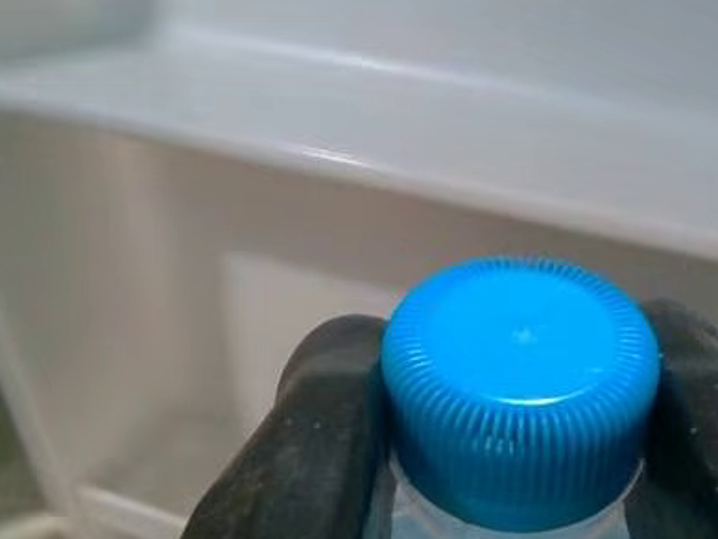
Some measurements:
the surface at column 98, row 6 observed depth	0.277 m
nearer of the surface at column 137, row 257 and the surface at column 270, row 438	The surface at column 270, row 438
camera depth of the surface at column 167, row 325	0.383 m
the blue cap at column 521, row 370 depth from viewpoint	0.073 m
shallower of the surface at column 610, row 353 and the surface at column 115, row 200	The surface at column 610, row 353
